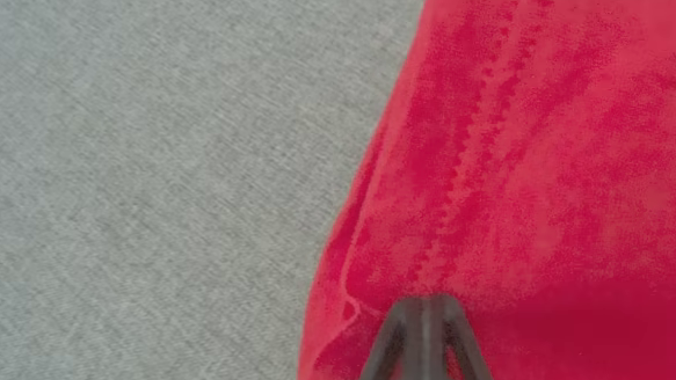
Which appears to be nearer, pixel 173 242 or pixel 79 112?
pixel 173 242

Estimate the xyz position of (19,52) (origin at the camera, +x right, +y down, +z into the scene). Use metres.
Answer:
(-0.113, -0.048, 0.237)

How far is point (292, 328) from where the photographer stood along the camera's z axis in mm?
142

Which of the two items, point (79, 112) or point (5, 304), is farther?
point (79, 112)

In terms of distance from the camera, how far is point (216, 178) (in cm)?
17.2

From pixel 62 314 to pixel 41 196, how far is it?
0.043 m

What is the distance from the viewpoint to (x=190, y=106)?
0.619ft

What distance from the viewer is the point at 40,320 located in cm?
17.8

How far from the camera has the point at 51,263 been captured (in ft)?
0.608

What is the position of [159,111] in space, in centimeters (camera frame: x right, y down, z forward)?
(-5.4, -2.3, 19.3)

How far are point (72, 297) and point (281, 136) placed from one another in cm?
7.7

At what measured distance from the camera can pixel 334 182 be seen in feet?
0.510

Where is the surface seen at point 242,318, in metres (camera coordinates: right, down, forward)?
(-0.024, 0.033, 0.149)

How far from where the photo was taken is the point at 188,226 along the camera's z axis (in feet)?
0.554

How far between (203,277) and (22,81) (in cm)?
11.7

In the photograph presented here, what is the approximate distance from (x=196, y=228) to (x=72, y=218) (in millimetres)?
46

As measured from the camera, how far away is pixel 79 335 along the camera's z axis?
0.170 meters

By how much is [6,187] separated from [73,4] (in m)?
0.073

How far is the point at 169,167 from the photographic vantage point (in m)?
0.181
